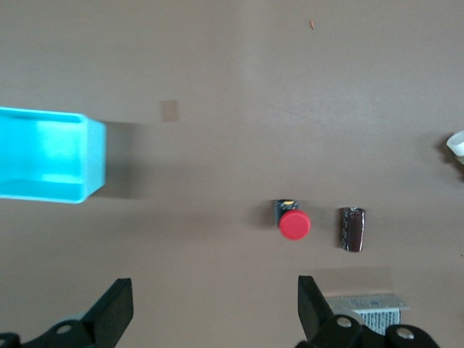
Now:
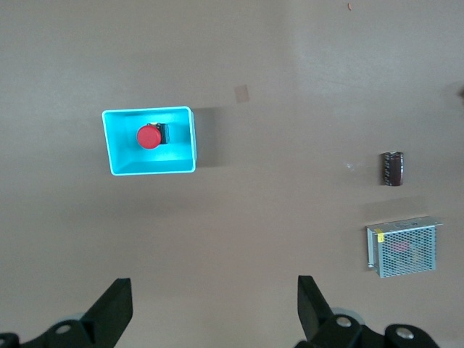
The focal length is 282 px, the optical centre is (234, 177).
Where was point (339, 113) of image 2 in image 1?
[290, 151]
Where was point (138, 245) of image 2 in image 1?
[9, 292]
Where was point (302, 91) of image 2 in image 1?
[246, 118]
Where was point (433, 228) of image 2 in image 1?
[397, 312]
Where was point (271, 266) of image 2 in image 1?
[188, 338]
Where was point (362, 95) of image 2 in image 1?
[321, 132]
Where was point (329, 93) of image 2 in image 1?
[280, 125]
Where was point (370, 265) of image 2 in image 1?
out of view
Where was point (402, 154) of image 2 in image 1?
[363, 211]
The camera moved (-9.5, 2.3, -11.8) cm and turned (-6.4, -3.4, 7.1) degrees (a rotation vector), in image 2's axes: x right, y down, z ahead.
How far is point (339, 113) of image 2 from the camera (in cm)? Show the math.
Same point in image 1: (290, 151)
Lens distortion: small
Without the rotation = (290, 151) rotated by (6.4, 3.4, -7.1) degrees = (303, 110)
Parallax in x = 303 − 339 = -36 px
Pixels from centre = 303 − 234 = 69 px
Depth = (focal length × move right − pixels from centre × move ahead) / parallax = (282 × (-9.5) − 69 × (-11.8)) / (-36) = (-2679 − (-814.2)) / (-36) = -1864.8 / (-36) = 51.8 cm
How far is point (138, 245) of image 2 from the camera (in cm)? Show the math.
Same point in image 1: (9, 292)
Lens distortion: small
Without the rotation = (9, 292) rotated by (6.4, 3.4, -7.1) degrees = (56, 276)
Parallax in x = 56 − 138 = -82 px
Pixels from centre = 56 − 234 = -178 px
Depth = (focal length × move right − pixels from centre × move ahead) / parallax = (282 × (-9.5) − (-178) × (-11.8)) / (-82) = (-2679 − 2100.4) / (-82) = -4779.4 / (-82) = 58.3 cm
